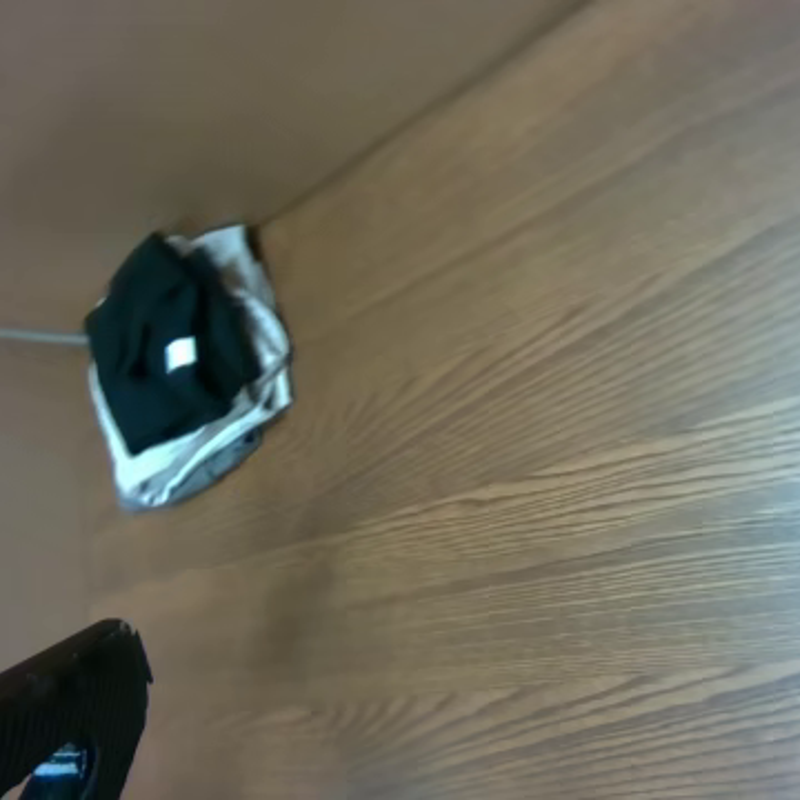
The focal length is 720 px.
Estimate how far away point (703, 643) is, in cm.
49.3
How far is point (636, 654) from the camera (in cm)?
52.1
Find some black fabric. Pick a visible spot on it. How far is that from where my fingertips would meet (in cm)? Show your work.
Where the fingertips would meet: pixel (480, 662), depth: about 9.5 cm
Black fabric: pixel (165, 303), depth: about 75.1 cm
Ahead = object depth - fingertip depth = 75.1 - 9.5 = 65.6 cm
Right of the fingertips: about -33.1 cm
Down from the fingertips: about -13.3 cm
Distance = sqrt(ahead^2 + right^2 + down^2) = sqrt(65.6^2 + (-33.1)^2 + (-13.3)^2) = 74.7 cm
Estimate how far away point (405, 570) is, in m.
0.662
